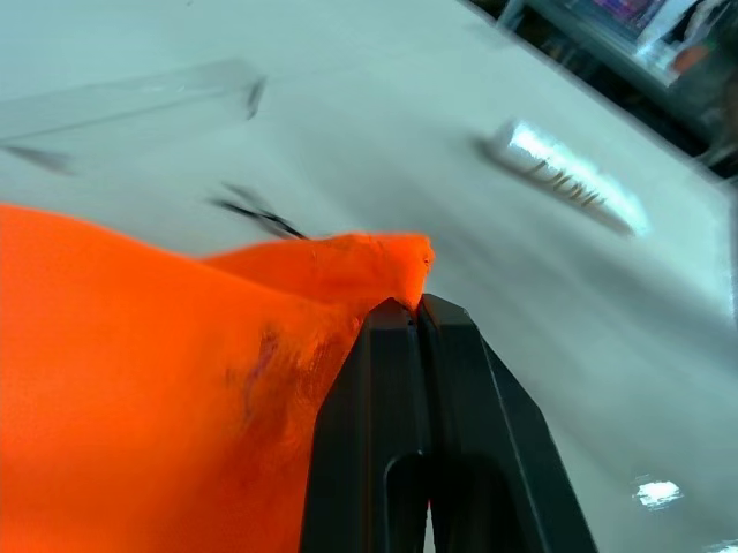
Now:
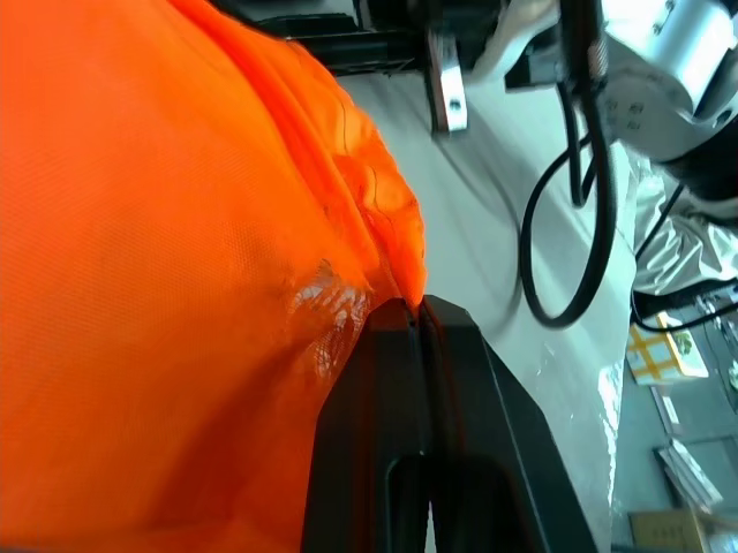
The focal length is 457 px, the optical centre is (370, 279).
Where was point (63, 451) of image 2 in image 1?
out of view
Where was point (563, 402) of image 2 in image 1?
[662, 514]
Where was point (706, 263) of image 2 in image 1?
out of view
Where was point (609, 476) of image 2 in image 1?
out of view
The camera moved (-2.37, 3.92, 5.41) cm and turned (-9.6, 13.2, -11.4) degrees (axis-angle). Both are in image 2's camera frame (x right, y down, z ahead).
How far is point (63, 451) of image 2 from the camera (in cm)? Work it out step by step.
In image 1: out of view, so can't triangulate
Depth by eye ≈ 7.6 cm
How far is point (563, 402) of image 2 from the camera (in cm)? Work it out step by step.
In image 1: (662, 514)
Lens distortion: small
Without the rotation = (662, 514) rotated by (9.6, -13.2, 11.4) degrees = (482, 442)
Shift in x = 482 - 563 = -81 px
Pixels from centre = 482 - 370 = 112 px
Depth = (focal length * move right - pixels from centre * move ahead) / shift = (457 * (-2.37) - 112 * 5.41) / (-81) = (-1083.09 - 605.92) / (-81) = -1689.01 / (-81) = 20.9 cm
